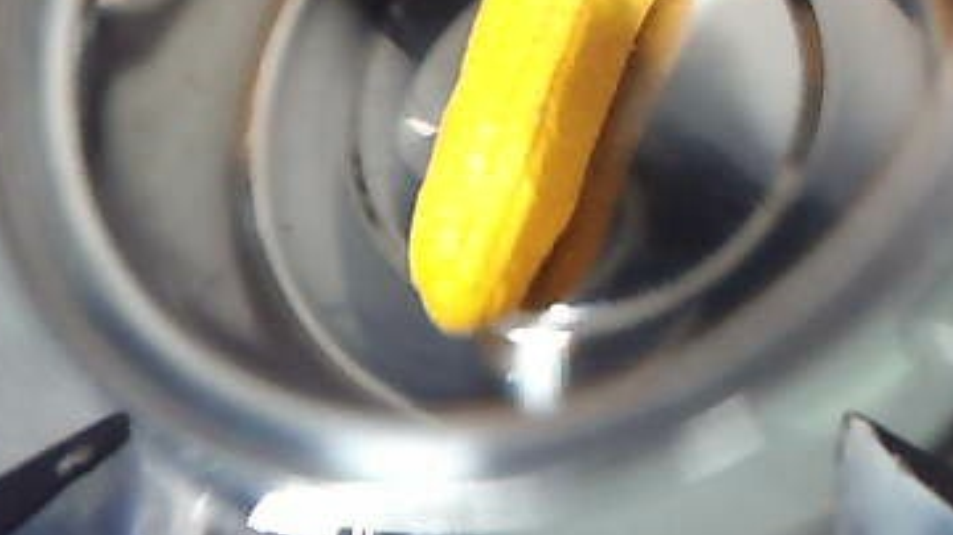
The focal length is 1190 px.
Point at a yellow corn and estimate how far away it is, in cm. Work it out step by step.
Location: (546, 70)
Edge pixels: (462, 57), (612, 108)
Span in pixels = √((612 − 462)² + (108 − 57)²) = 158 px
Actual span ≈ 4.1 cm
Distance from the camera = focal length × actual span / span in pixels = 1190 × 4.1 / 158 = 30.9 cm
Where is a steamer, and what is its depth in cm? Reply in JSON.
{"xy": [22, 115], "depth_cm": 26.2}
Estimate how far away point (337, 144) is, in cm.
33.8
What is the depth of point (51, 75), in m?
0.267
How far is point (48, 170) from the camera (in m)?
0.258
